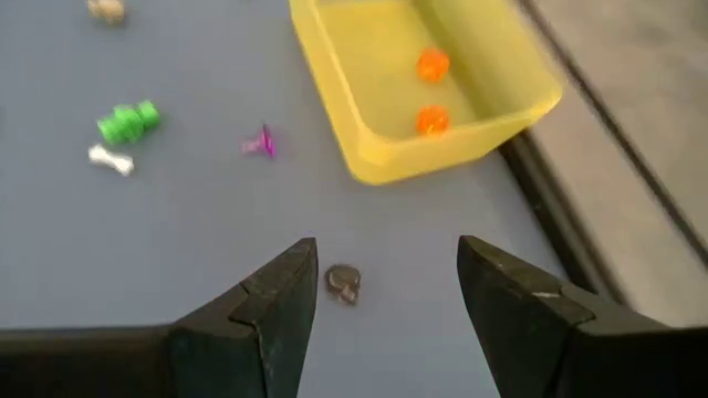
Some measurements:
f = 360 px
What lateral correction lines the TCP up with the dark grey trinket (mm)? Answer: 15 to the left
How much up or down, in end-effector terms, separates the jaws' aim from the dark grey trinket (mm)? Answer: 63 down
